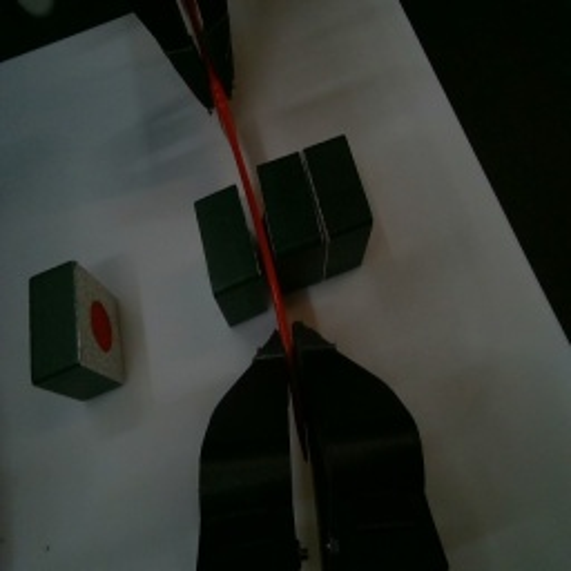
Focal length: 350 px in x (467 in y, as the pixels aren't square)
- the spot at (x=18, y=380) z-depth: 17.2cm
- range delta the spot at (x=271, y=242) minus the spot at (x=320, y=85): -6.9cm
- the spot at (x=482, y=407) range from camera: 15.0cm
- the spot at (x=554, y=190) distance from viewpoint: 17.7cm
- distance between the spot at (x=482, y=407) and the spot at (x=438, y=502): 3.7cm
